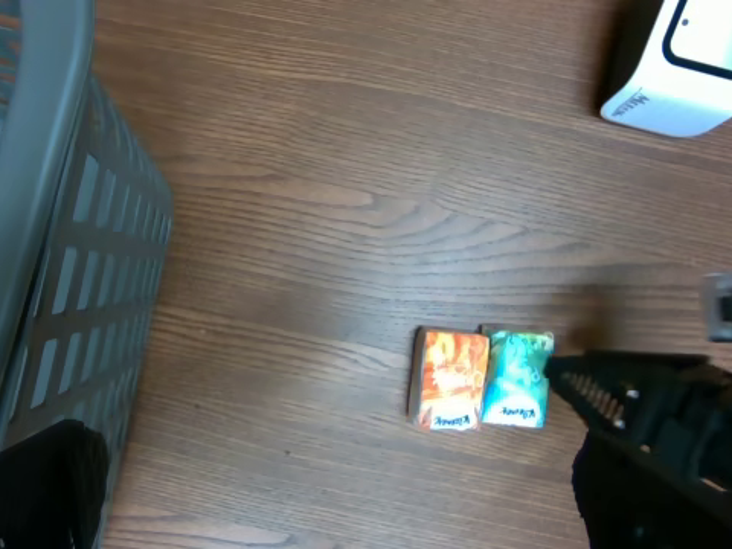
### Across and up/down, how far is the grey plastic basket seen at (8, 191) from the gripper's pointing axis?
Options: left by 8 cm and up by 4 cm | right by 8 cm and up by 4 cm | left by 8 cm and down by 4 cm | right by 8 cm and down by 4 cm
left by 8 cm and up by 4 cm

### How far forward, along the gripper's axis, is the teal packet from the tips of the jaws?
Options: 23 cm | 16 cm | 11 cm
23 cm

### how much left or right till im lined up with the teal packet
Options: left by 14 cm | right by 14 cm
right by 14 cm

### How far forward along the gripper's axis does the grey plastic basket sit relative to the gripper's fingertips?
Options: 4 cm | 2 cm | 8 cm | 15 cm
4 cm

